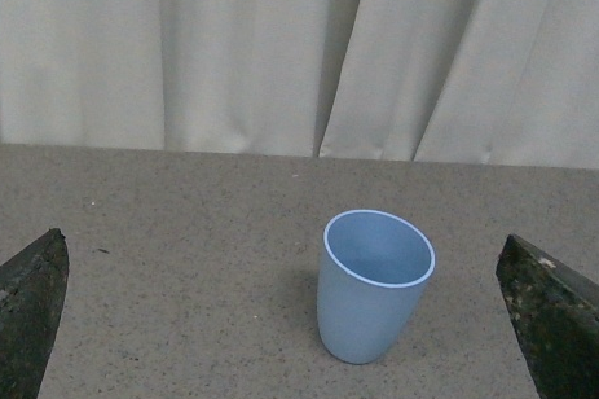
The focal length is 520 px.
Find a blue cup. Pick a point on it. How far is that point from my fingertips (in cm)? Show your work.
Where the fingertips would meet: at (283, 248), depth ≈ 10.2 cm
Blue cup: at (377, 257), depth ≈ 41.6 cm
Forward = object depth - fingertip depth = 41.6 - 10.2 = 31.4 cm
Right of the fingertips ≈ 10.8 cm
Down from the fingertips ≈ 6.5 cm
Total distance = √(forward² + right² + down²) = √(31.4² + 10.8² + 6.5²) = 33.8 cm
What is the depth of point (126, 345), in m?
0.407
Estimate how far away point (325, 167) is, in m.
0.641
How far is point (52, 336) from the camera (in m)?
0.093
